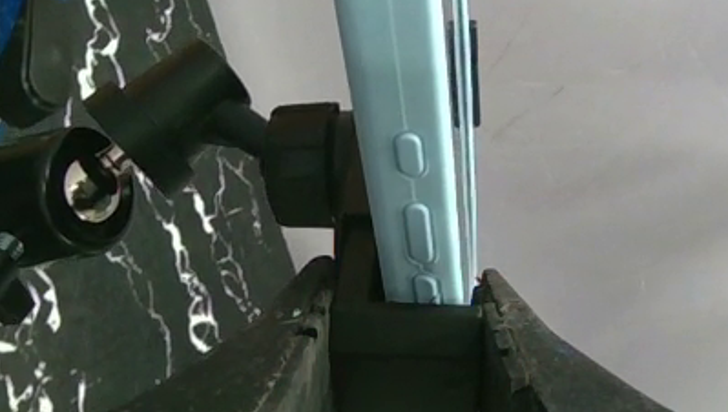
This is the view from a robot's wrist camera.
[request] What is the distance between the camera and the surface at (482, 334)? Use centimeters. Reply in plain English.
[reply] From the viewpoint of this photo, the surface at (482, 334) is 11.6 centimeters away.
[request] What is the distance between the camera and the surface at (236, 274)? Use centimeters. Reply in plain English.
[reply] From the viewpoint of this photo, the surface at (236, 274) is 56.6 centimeters away.
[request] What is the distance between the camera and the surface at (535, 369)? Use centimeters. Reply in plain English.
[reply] From the viewpoint of this photo, the surface at (535, 369) is 9.2 centimeters away.
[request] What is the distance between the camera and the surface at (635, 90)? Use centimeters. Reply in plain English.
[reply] From the viewpoint of this photo, the surface at (635, 90) is 50.5 centimeters away.
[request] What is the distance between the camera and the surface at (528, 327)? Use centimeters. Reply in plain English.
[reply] From the viewpoint of this photo, the surface at (528, 327) is 10.7 centimeters away.
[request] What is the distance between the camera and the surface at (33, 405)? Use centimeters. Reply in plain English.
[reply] From the viewpoint of this photo, the surface at (33, 405) is 41.0 centimeters away.
